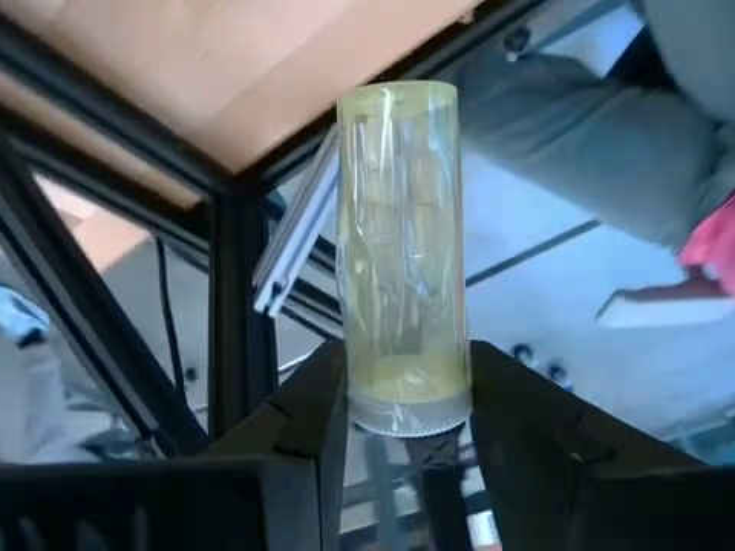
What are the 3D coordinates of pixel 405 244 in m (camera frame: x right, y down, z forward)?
(0.007, -0.006, 0.089)

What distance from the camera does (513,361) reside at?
91mm

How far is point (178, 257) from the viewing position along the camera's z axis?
38.9cm

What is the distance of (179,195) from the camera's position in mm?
350

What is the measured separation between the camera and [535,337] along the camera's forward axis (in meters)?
2.633

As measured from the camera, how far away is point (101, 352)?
21.5 cm

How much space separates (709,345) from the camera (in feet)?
9.715

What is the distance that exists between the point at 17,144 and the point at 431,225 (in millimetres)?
296

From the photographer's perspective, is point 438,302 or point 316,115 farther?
point 316,115

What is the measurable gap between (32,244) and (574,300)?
243.3cm

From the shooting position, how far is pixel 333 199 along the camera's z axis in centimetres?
33.3

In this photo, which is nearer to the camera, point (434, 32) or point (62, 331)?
point (62, 331)

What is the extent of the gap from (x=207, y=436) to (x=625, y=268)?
2.258 m

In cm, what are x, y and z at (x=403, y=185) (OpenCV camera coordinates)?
(0.6, -1.6, 8.9)

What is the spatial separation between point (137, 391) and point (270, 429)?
7.05 inches

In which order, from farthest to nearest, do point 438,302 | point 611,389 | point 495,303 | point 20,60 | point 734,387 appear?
point 734,387, point 611,389, point 495,303, point 20,60, point 438,302

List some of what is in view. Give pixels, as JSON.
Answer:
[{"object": "pale yellowish clear bottle", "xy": [398, 245]}]

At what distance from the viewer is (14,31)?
0.812ft
